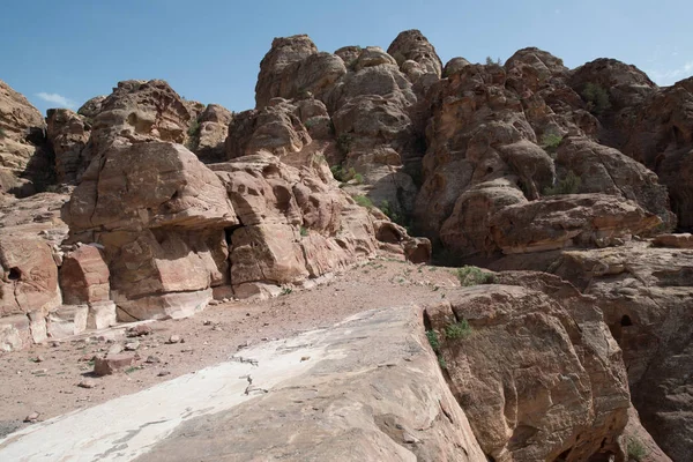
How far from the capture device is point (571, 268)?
12.4 m

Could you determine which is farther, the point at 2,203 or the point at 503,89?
the point at 503,89

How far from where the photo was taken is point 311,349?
5.20 m

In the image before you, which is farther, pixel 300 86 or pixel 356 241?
pixel 300 86

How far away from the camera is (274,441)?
2.67 meters

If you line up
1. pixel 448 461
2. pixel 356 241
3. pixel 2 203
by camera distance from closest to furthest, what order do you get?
pixel 448 461
pixel 356 241
pixel 2 203

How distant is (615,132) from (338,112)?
1855cm

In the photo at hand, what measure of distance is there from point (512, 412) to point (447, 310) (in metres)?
1.67

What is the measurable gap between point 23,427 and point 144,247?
493cm

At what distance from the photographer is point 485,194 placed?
18.3 m

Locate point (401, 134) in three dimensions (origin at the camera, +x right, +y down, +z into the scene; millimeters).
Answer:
(3361, -5908, 26781)

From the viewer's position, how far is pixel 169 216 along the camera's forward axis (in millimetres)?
8891

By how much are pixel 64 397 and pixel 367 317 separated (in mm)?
4047

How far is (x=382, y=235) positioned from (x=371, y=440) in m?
15.7

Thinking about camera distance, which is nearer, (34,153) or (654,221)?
(654,221)

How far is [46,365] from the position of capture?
5965 millimetres

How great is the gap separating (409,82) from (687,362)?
2636 centimetres

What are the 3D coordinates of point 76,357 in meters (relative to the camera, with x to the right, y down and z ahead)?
(-3.87, 1.82, 6.28)

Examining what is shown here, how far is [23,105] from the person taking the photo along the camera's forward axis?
25828 millimetres

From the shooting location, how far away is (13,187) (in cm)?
2272

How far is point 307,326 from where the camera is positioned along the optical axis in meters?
7.18

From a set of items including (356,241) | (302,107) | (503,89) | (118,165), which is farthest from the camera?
(302,107)

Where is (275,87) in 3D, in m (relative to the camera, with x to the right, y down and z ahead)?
(-5.79, -11.72, 35.62)
